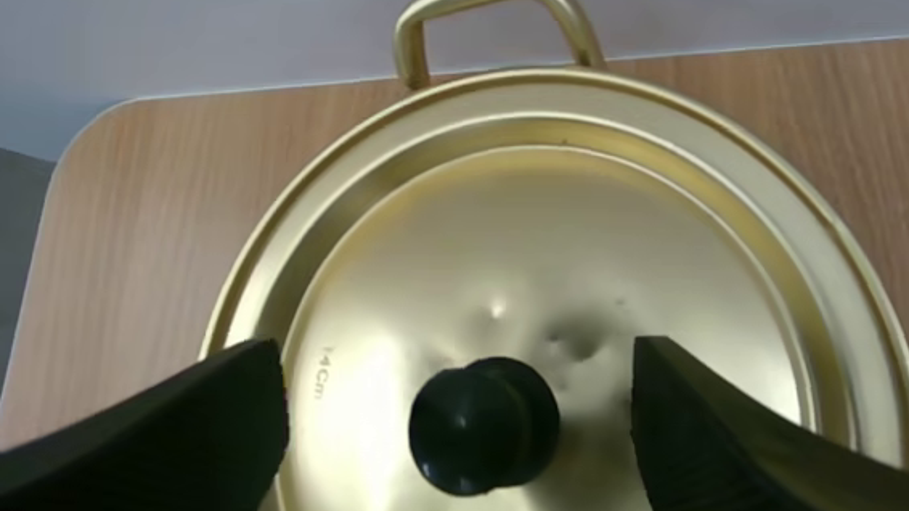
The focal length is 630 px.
### how wide would u say the black knob is
Measure in centimeters. Round it. Format: JSON
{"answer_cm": 2}

